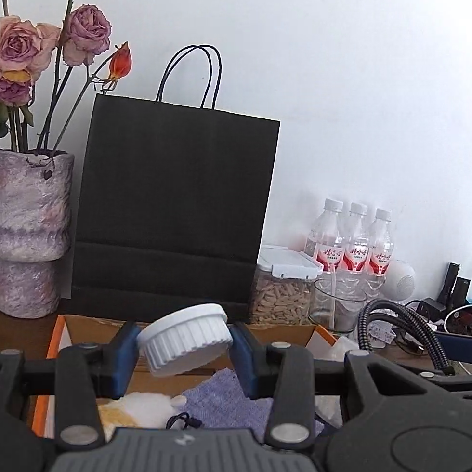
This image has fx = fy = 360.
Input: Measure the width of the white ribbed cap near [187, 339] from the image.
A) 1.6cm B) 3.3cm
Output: B)
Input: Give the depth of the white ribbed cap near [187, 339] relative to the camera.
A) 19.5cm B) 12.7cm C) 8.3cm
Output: B)
